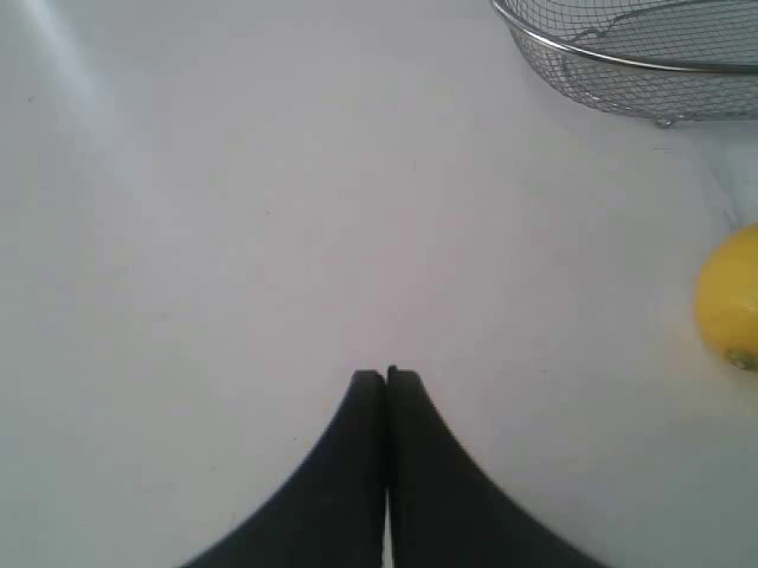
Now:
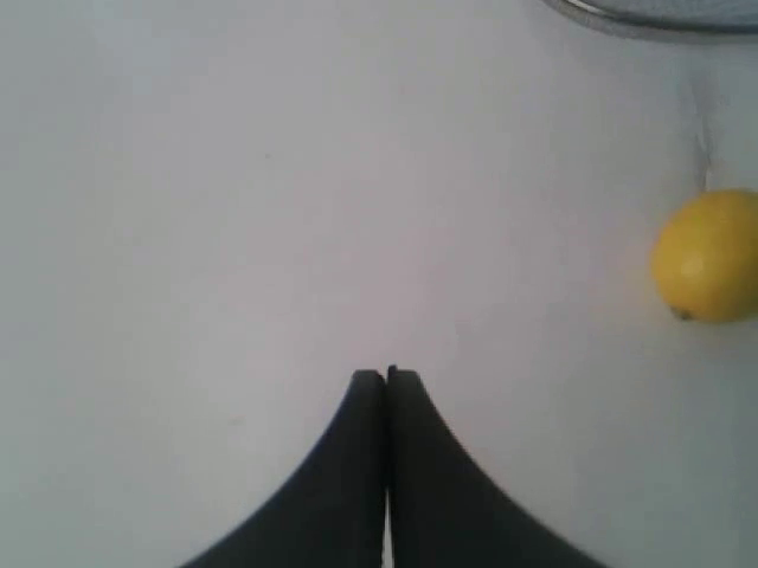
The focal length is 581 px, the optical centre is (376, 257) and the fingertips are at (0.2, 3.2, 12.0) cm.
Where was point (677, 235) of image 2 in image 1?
[721, 268]
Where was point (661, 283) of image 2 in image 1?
[704, 322]
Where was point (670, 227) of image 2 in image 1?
[712, 262]
